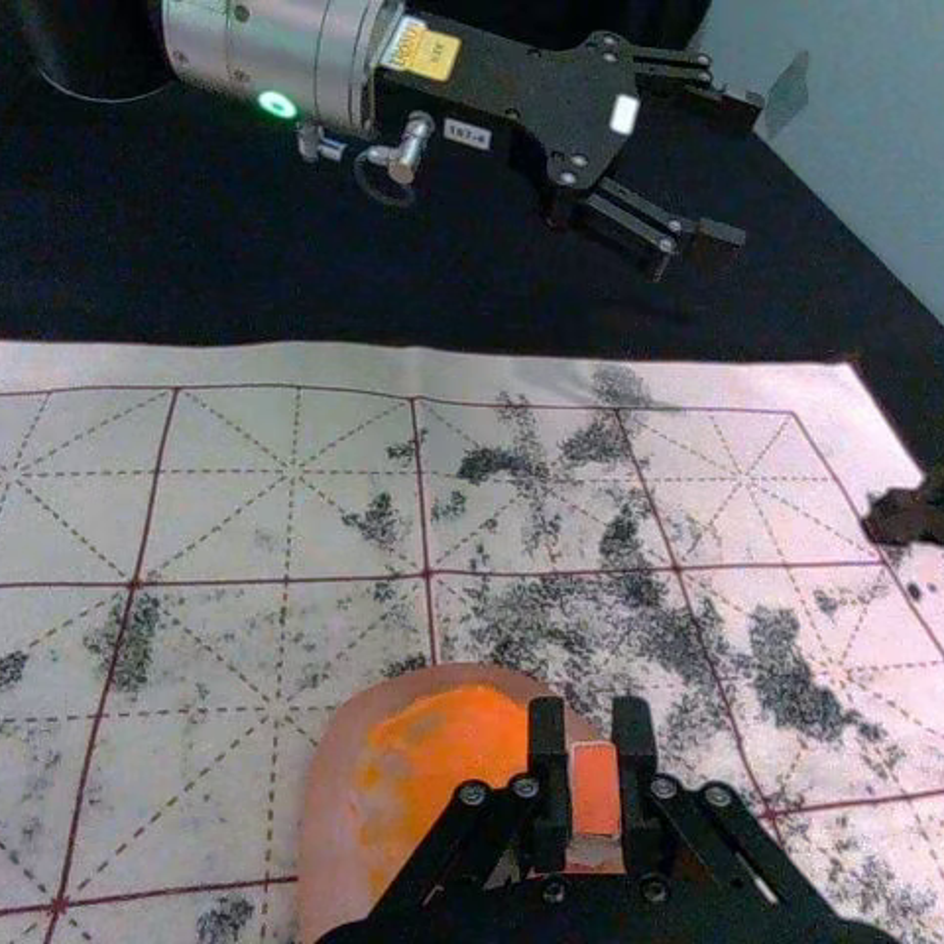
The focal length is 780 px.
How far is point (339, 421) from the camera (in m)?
0.333
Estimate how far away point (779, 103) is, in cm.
70.1
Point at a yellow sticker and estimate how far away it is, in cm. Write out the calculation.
Location: (419, 50)
Edge pixels: (396, 40), (453, 67)
Size in pixels = √((453 − 396)² + (67 − 40)²) = 63 px
Real size ≈ 2.4 cm
Depth = focal length × real size ÷ size in pixels = 780 × 2.4 ÷ 63 = 29.7 cm
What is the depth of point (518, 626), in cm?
27.6
